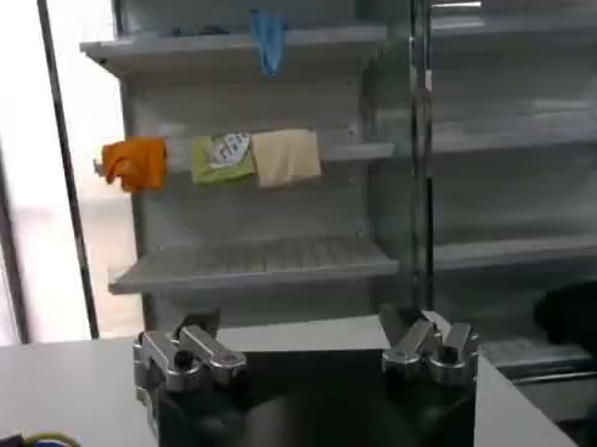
What's the z-distance of the spot at (74, 68) from the camera, in feet?
Answer:
5.5 ft.
Guess how far the spot at (272, 230) is from the lens. Answer in feet.
Answer:
5.3 ft.
So how far away from us is the spot at (248, 271) in this picture, in feet?
Answer:
4.1 ft.
What's the camera's distance to the spot at (235, 194), in feet?
Answer:
5.2 ft.
how far is it the spot at (272, 230) to the spot at (235, 194)
Answer in feet.
Answer:
0.7 ft.
Could you work out the distance between the spot at (74, 112) and the spot at (74, 68), in feet?
Answer:
0.6 ft.
